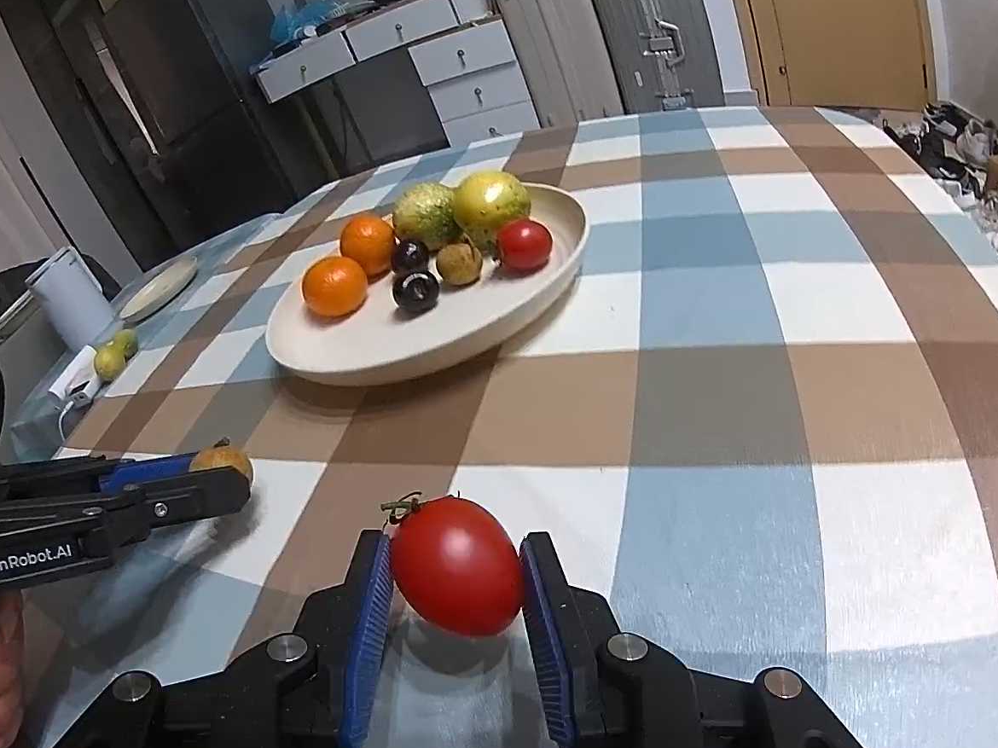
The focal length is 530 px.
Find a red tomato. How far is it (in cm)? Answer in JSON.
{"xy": [457, 566], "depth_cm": 11.3}
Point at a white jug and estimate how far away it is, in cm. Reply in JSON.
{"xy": [66, 298], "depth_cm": 97.2}
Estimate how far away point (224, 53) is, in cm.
177.5
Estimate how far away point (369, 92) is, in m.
2.284
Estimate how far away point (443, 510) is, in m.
0.122
